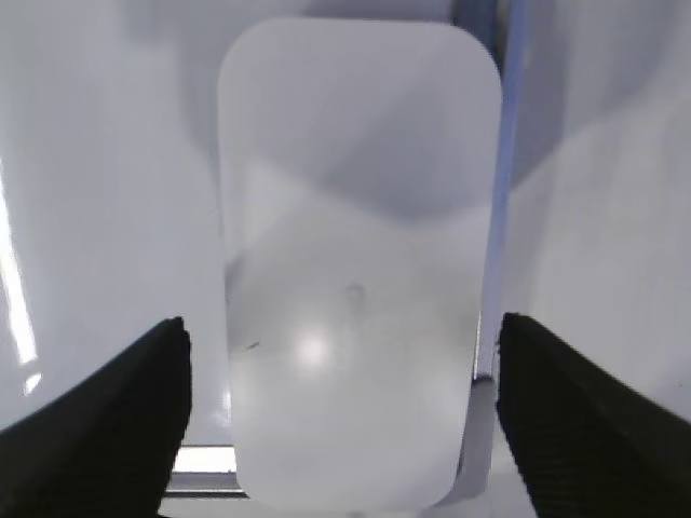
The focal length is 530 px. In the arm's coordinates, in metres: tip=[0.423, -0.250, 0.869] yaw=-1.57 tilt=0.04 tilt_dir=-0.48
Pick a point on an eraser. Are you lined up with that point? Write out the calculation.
Eraser: pixel (356, 260)
Going straight down, the gripper lands at: (342, 338)
Gap right in the picture ~ 0.003 m
Gap up in the picture ~ 0.019 m
Picture right, in the arm's axes = (cos(yaw), sin(yaw)) = (cos(-1.57), sin(-1.57)) = (0.001, -1.000)
Picture up, in the arm's axes = (-sin(yaw), cos(yaw)) = (1.000, 0.001)
Move = gap right * picture right + gap up * picture up = 0.003 * (0.001, -1.000) + 0.019 * (1.000, 0.001) = (0.019, -0.003) m
Goal = tip + move = (0.423, -0.250) + (0.019, -0.003) = (0.442, -0.253) m
Distance to move = sqrt(0.019**2 + (-0.003)**2) = 0.019 m
Lined up (within 0.02 m)? 0.019 < 0.02, so yes
